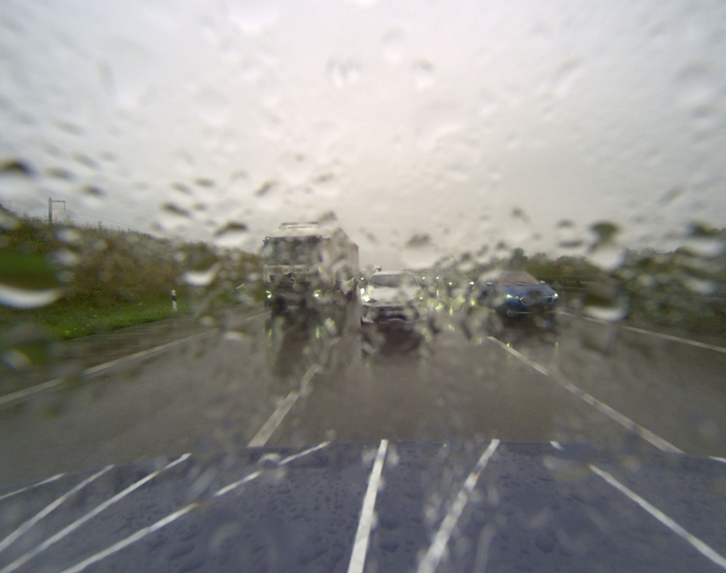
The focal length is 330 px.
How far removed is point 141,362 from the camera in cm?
710

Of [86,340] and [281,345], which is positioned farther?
[86,340]

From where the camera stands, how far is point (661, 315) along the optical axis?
8.03 meters

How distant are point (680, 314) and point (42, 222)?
26.6m

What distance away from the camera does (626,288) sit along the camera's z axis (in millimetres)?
9283

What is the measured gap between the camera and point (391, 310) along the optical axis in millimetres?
8206

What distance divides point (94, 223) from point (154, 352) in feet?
57.8

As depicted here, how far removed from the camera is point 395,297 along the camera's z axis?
904 cm

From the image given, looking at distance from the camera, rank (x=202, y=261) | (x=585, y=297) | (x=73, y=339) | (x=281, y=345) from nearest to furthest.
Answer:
1. (x=281, y=345)
2. (x=73, y=339)
3. (x=585, y=297)
4. (x=202, y=261)

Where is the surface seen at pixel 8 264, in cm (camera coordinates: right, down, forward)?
(-1307, -85, 1319)

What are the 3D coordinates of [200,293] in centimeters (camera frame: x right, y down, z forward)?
(-1033, 43, 2205)

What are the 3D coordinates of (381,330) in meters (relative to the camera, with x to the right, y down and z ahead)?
(0.50, 1.10, 8.23)

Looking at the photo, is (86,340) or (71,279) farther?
(71,279)

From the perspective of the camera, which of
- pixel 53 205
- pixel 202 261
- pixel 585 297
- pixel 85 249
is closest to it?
pixel 585 297

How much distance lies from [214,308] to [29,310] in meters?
6.29

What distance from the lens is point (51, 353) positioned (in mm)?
9253

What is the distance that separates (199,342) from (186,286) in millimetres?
14526

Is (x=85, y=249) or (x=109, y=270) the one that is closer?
(x=109, y=270)

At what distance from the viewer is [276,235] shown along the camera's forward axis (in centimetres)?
1335

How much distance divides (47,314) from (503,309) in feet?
51.9

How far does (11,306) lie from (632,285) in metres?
20.0

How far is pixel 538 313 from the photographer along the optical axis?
30.9ft

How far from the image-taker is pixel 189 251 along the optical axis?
93.6 ft
